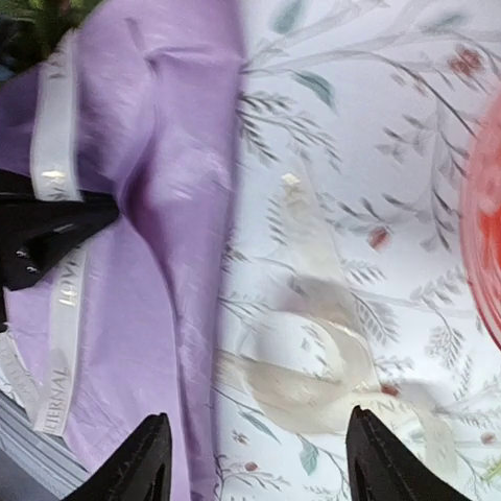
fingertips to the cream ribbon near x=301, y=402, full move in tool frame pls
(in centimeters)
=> Right: 2.5 centimetres, down: 6.8 centimetres, forward: 6.8 centimetres.
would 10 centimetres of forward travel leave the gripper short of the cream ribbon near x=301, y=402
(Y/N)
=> N.
